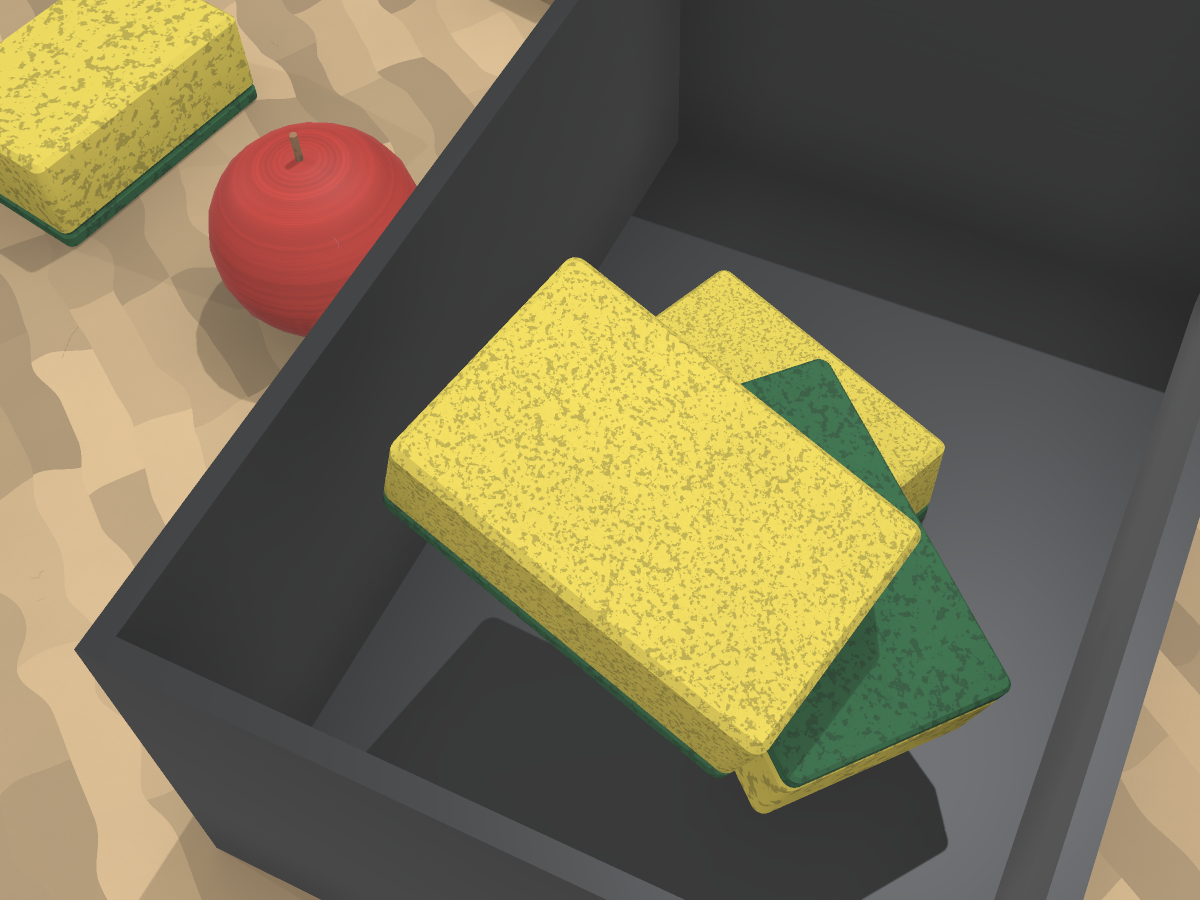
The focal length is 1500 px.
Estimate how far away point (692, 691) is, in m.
0.316
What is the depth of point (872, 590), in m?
0.332
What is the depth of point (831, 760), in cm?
34.7
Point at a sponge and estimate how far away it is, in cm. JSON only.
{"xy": [648, 517], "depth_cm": 32.8}
